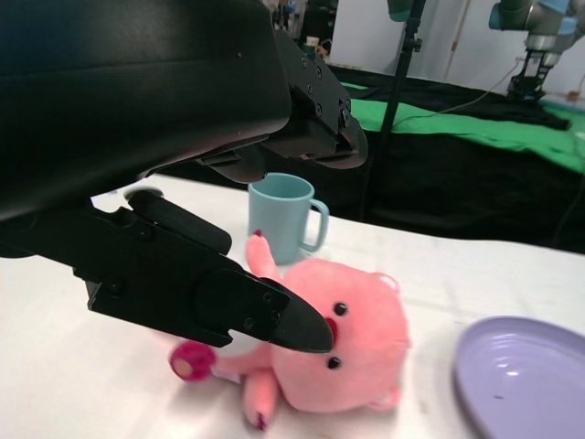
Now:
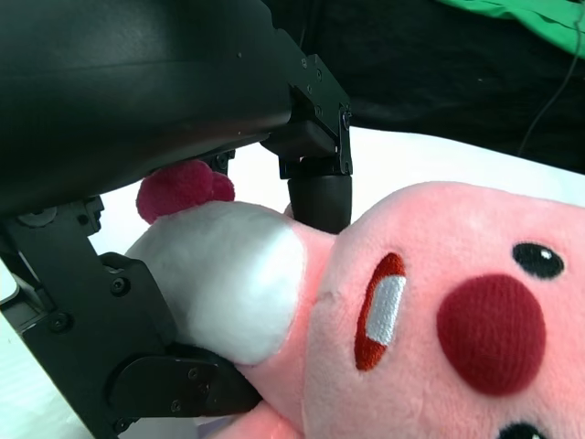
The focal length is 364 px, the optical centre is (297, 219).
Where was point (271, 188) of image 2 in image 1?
[421, 288]
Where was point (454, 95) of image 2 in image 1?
[494, 206]
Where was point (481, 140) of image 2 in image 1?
[520, 238]
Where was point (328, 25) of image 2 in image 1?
[389, 160]
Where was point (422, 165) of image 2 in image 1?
[508, 264]
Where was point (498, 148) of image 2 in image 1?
[535, 244]
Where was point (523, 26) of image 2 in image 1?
[540, 156]
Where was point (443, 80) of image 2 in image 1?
[484, 195]
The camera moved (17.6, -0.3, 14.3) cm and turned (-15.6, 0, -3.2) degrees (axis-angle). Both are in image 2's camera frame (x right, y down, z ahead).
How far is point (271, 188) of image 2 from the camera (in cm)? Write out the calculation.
In image 1: (421, 288)
Lens distortion: small
Corrected for the turn = (421, 288) rotated by (15.6, 0, 3.2) degrees = (418, 195)
Disparity in x = 418 - 271 = 147 px
Pixels from centre = 418 - 297 = 121 px
Depth = (focal length * move right - pixels from centre * move ahead) / disparity = (364 * 17.6 - 121 * 14.3) / 147 = (6406.4 - 1730.3) / 147 = 4676.1 / 147 = 31.8 cm
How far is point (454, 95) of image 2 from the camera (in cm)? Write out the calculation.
In image 1: (494, 206)
Lens distortion: small
Corrected for the turn = (494, 206) rotated by (15.6, 0, 3.2) degrees = (506, 115)
Disparity in x = 506 - 454 = 52 px
Pixels from centre = 506 - 297 = 209 px
Depth = (focal length * move right - pixels from centre * move ahead) / disparity = (364 * 17.6 - 209 * 14.3) / 52 = (6406.4 - 2988.7) / 52 = 3417.7 / 52 = 65.7 cm
